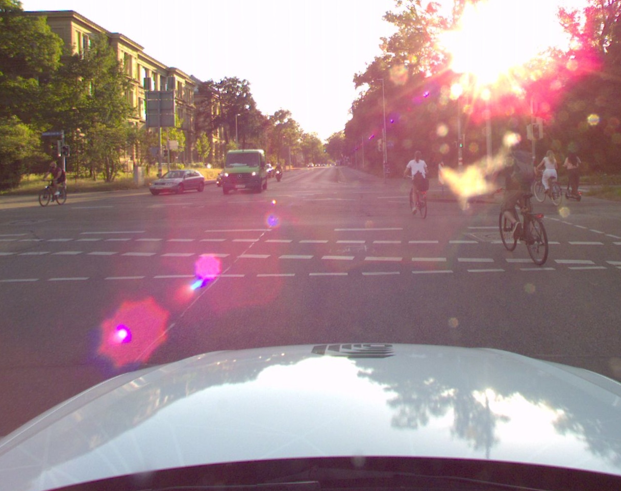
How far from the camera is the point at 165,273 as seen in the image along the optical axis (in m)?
7.35

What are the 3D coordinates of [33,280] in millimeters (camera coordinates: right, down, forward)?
(-3766, 420, 7286)

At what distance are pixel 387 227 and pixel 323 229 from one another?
1445 millimetres

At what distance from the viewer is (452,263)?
7.33m

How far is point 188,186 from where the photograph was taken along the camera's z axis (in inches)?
1150

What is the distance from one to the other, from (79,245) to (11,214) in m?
9.63

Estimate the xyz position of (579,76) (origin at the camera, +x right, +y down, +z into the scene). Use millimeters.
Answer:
(22342, -13633, 37745)

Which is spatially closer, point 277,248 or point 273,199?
point 277,248

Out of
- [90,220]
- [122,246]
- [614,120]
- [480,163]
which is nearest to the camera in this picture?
[122,246]

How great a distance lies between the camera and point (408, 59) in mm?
42252

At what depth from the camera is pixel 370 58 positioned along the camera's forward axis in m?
46.6

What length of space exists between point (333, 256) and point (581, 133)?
32.1m

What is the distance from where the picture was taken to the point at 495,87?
32.9 m

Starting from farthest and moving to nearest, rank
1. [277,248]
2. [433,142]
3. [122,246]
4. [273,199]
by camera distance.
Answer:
[433,142]
[273,199]
[122,246]
[277,248]

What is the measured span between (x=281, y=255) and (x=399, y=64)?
38692 millimetres

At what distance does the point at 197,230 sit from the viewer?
11866mm

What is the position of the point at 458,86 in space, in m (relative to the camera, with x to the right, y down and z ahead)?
(10.55, -11.02, 33.04)

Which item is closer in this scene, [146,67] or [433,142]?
[433,142]

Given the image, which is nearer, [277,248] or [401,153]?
[277,248]

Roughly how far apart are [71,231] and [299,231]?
5848mm

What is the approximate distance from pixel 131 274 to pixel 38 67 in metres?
40.1

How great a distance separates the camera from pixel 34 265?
850cm

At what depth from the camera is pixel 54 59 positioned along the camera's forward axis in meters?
40.4
